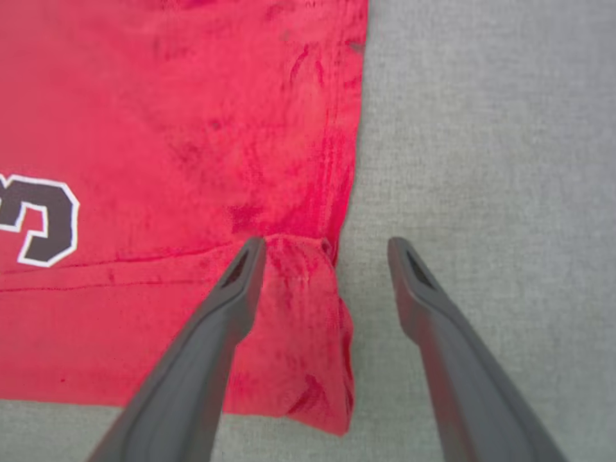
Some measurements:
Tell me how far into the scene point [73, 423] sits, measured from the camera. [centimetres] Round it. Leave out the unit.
15

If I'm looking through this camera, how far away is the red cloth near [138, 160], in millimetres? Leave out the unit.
166

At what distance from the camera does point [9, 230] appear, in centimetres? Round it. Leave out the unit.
17

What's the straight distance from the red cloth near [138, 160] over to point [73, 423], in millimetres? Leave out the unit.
135

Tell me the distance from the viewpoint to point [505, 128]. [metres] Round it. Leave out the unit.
0.15

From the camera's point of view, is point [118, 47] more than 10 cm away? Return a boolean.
True

